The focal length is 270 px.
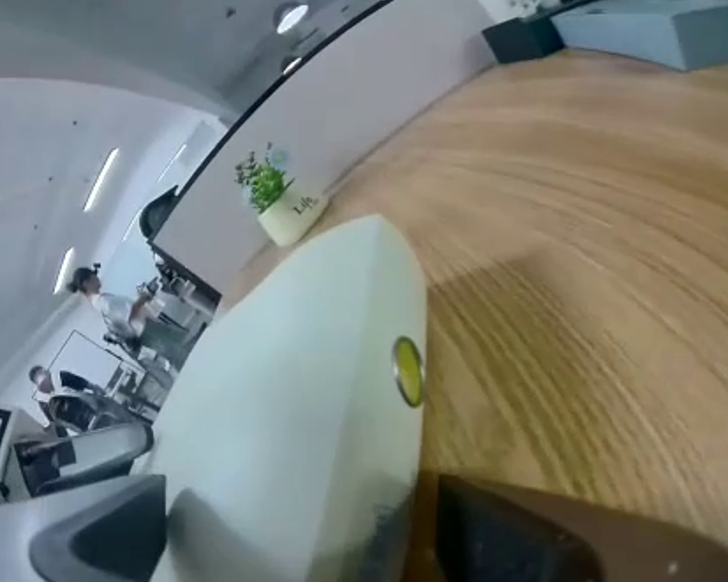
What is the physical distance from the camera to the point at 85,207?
294.8 centimetres

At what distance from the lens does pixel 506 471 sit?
3.36 inches

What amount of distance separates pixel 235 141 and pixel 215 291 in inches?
15.59

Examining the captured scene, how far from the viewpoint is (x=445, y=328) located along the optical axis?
0.149 meters

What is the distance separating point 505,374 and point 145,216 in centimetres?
135.7

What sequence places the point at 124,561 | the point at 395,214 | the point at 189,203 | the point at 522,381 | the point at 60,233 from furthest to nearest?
the point at 60,233, the point at 189,203, the point at 395,214, the point at 522,381, the point at 124,561

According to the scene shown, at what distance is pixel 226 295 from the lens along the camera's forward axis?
58.0cm

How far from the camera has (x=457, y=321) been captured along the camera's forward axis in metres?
0.148

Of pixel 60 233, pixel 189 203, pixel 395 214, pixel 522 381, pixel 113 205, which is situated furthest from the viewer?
pixel 113 205

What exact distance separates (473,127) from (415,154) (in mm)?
90

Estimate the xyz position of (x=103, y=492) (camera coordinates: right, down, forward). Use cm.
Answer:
(-6.9, 5.3, 3.6)

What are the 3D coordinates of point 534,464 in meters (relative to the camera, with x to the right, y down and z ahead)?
(0.065, 0.057, 0.079)

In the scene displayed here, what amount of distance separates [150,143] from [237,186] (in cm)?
483.1

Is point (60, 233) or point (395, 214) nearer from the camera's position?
point (395, 214)

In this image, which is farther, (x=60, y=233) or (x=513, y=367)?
(x=60, y=233)

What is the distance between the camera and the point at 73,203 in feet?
8.789

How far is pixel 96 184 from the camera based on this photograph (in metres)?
2.923

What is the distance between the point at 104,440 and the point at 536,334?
26.2 centimetres

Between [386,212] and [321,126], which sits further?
[321,126]

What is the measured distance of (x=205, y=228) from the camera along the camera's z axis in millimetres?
592

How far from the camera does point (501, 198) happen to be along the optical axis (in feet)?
0.653

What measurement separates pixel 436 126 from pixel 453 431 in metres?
0.470

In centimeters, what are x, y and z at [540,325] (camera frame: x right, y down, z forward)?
(8.1, 1.3, 11.7)
